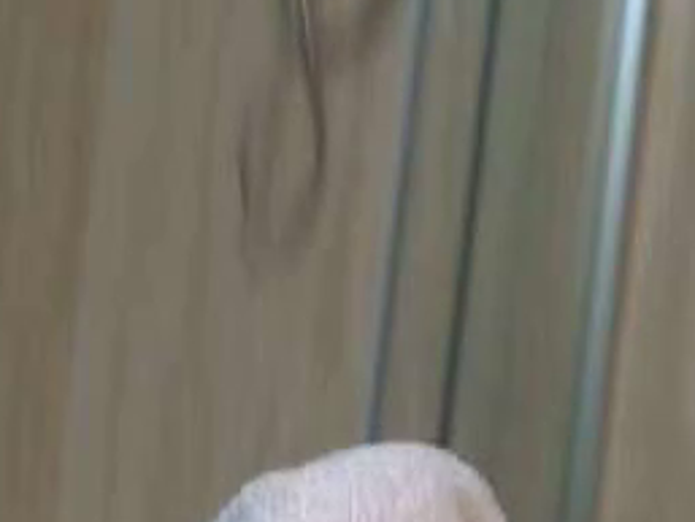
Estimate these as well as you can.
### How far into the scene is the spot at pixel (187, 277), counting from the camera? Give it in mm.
932 mm

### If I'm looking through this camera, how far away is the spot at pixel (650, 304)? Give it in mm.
698 mm

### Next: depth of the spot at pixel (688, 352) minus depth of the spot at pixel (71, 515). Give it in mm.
-249 mm

